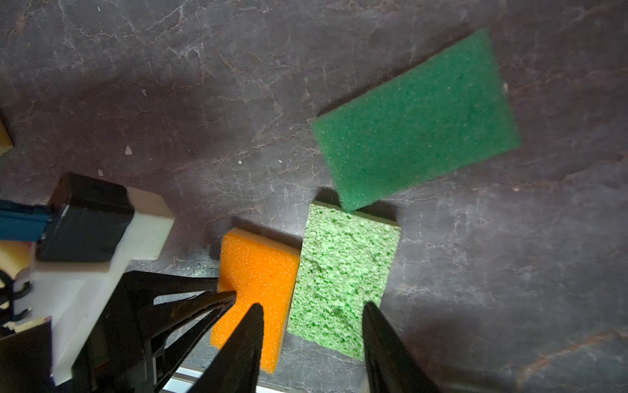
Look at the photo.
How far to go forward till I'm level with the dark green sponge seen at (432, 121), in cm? around 8.4cm
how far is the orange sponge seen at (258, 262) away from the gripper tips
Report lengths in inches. around 4.3in
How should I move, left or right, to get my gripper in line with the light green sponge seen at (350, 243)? right
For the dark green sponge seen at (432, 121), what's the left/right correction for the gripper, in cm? right 7.9cm
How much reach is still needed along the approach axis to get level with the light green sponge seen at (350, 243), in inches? around 2.9in
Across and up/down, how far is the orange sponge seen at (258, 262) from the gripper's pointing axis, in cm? left 4.6cm; down 5.0cm
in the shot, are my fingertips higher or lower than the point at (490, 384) higher
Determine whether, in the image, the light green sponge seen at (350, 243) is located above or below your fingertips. above
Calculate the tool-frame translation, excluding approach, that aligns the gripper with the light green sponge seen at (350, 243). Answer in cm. right 3.0cm; down 2.1cm
